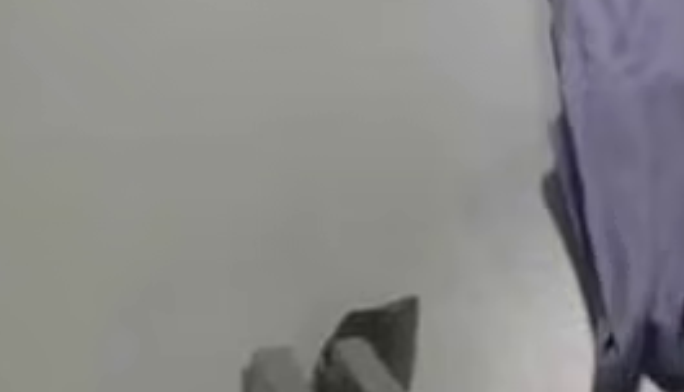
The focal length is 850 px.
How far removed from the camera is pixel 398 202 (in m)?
0.280

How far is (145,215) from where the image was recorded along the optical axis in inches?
11.57

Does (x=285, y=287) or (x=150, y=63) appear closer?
(x=285, y=287)

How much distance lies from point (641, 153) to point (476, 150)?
0.057 metres

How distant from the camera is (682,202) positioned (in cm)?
25.4

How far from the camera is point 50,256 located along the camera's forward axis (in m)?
0.286

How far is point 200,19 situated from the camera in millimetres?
391

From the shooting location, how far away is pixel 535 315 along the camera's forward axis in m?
0.235

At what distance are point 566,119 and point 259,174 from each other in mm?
108

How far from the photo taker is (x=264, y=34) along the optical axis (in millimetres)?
373

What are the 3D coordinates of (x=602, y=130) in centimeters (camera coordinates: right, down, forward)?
(9.0, -2.2, 28.2)

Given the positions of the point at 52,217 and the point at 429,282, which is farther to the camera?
the point at 52,217

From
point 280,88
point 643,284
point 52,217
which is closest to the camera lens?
point 643,284

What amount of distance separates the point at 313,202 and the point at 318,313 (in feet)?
0.158

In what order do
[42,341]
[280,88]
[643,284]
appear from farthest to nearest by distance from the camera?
[280,88], [42,341], [643,284]

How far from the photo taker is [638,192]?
0.258 meters

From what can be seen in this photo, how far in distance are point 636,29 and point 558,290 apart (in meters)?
0.144

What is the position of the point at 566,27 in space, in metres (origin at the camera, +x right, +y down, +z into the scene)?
(0.091, -0.068, 0.332)

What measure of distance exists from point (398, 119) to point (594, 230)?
0.093 m

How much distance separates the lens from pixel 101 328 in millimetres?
260

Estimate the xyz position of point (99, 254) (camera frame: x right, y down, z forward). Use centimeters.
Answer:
(-7.3, 1.7, 28.3)

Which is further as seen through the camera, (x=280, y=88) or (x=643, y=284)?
(x=280, y=88)
